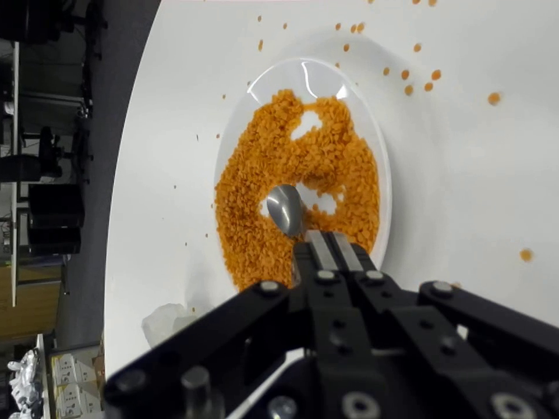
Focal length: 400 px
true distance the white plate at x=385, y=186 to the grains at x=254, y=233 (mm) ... 132
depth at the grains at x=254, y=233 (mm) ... 315
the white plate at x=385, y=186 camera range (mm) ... 210
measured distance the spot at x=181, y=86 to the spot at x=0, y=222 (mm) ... 5734
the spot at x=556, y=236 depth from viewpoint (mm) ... 166
